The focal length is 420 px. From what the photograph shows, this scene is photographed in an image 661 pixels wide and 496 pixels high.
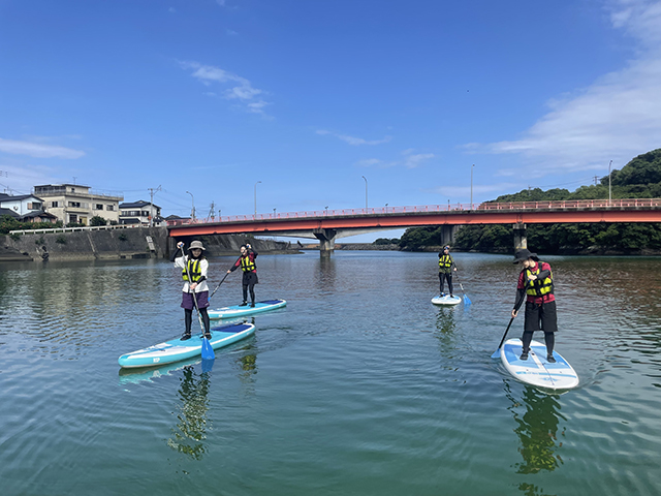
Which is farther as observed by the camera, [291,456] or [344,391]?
[344,391]

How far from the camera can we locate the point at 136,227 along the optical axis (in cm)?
7762

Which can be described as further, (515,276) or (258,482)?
(515,276)

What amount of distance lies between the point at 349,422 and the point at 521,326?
28.8ft

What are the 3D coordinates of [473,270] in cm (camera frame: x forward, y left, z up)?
(4162, -1426, -221)

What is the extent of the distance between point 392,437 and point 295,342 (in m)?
5.89

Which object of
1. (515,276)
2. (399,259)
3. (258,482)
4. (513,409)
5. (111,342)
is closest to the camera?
(258,482)

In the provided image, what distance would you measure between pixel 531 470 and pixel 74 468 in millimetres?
5538

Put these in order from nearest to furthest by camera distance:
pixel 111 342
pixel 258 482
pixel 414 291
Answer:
pixel 258 482 → pixel 111 342 → pixel 414 291

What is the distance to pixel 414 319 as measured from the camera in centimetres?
1440

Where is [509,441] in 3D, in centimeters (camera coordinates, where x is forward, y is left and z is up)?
(566, -243, -263)

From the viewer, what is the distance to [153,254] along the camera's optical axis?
253 feet

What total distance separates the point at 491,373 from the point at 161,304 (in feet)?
48.4

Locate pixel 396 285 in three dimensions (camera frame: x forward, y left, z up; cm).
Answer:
(2731, -429, -247)

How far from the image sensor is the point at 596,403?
6883mm

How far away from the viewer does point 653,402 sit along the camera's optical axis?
6.86m

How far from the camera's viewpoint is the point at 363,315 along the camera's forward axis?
50.7ft

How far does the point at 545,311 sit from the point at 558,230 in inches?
3101

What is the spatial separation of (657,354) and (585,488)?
6.76 meters

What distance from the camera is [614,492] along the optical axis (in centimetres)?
454

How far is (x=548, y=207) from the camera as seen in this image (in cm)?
6094

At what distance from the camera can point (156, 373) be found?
8.87 metres
